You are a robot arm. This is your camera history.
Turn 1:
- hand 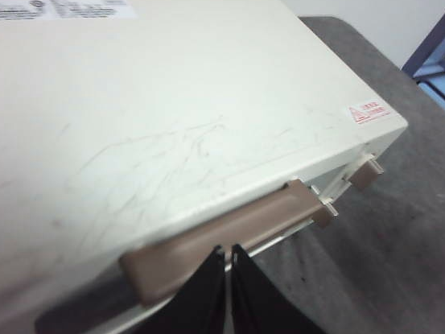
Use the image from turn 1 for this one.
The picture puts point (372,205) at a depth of 21.9 in.
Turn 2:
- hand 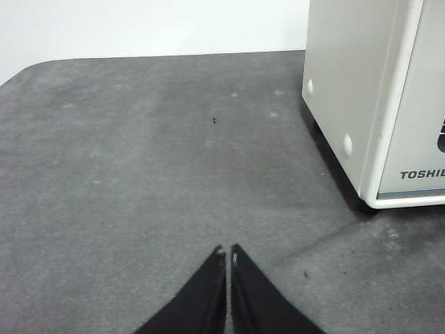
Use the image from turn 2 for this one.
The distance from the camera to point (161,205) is 12.8 in.
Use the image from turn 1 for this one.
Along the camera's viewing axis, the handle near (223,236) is 8.1 in out.
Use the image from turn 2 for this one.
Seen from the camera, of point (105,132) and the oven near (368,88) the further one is point (105,132).
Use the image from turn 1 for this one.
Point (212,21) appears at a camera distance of 13.1 in.
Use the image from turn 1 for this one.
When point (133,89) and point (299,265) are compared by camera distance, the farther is point (299,265).
